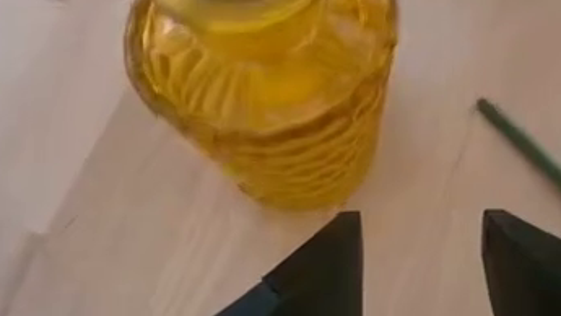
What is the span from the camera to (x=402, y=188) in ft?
0.64

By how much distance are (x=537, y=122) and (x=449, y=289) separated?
0.08 meters

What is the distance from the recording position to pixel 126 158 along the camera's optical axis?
0.22 metres

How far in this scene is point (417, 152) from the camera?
0.657 ft

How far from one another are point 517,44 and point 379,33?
111 mm

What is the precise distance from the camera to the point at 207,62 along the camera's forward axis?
130 mm

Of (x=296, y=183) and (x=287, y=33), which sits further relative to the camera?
(x=296, y=183)

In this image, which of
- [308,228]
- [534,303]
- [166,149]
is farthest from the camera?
[166,149]

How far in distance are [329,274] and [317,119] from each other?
0.06 metres

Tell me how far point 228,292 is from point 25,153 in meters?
0.10

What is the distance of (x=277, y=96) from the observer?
0.419ft

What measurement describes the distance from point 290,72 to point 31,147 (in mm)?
145

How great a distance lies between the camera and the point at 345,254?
0.09m

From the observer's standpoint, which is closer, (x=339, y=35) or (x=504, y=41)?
(x=339, y=35)

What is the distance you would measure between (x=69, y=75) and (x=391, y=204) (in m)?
0.15

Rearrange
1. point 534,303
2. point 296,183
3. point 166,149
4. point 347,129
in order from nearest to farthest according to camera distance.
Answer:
point 534,303
point 347,129
point 296,183
point 166,149

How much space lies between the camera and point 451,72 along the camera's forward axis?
0.694ft

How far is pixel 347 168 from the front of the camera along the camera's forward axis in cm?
17.0

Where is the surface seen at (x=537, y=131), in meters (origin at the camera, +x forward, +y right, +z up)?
(0.195, 0.101, 0.011)

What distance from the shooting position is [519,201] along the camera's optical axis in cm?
18.5

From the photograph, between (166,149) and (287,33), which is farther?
(166,149)

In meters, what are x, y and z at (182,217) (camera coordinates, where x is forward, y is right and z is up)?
(0.206, -0.035, -0.022)

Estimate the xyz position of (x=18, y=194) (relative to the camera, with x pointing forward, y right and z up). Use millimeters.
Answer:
(222, -99, -14)
